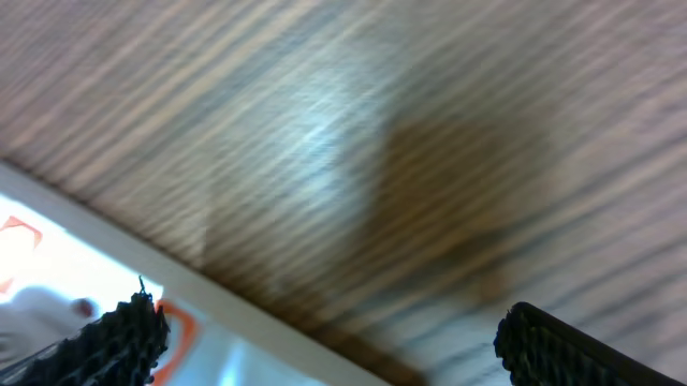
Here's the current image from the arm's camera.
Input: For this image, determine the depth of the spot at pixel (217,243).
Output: 11.8 cm
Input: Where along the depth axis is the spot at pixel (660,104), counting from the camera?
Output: 9.5 cm
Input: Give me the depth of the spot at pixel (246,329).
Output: 10.4 cm
